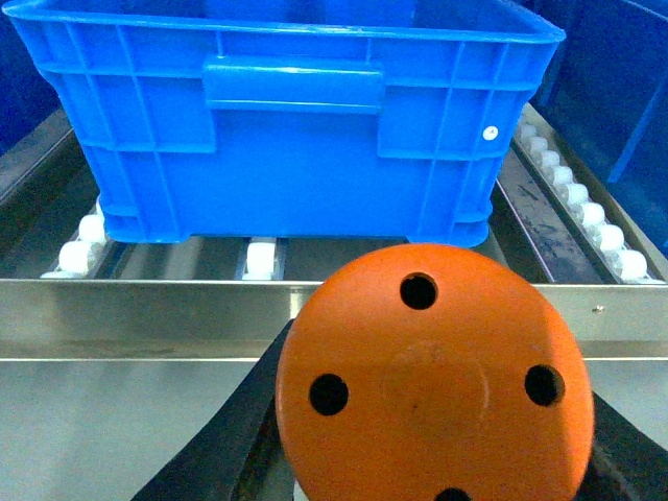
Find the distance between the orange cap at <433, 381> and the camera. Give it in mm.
approx. 63 mm
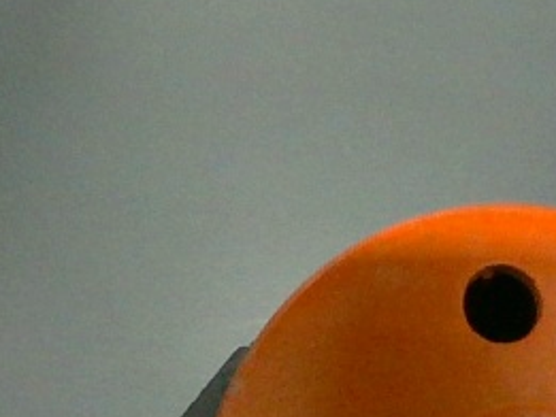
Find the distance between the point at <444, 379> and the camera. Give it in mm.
approx. 74 mm
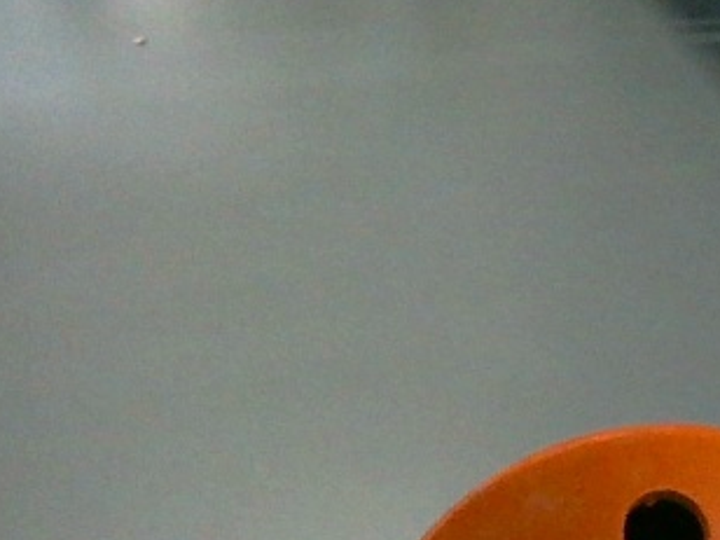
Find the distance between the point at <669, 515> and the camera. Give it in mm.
approx. 70 mm
